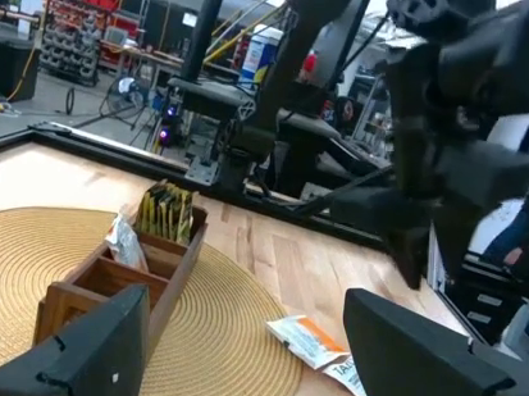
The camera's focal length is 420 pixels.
From the viewpoint of this photo, the long dark-brown wooden box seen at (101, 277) is 35.3 centimetres away.
With respect to the fingers, the long dark-brown wooden box is located on the left.
